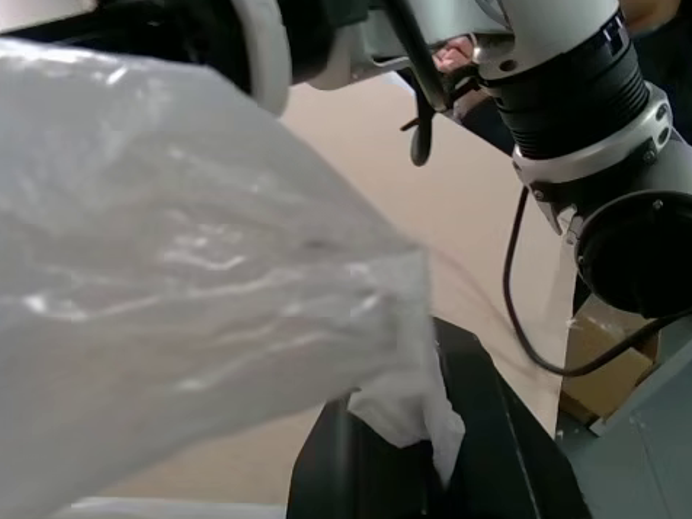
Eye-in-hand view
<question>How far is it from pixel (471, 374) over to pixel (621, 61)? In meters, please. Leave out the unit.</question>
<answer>0.184</answer>
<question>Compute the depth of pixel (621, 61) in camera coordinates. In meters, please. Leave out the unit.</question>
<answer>0.210</answer>
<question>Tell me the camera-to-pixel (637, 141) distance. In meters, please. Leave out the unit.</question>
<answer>0.219</answer>
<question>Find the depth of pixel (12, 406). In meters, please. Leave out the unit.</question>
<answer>0.124</answer>
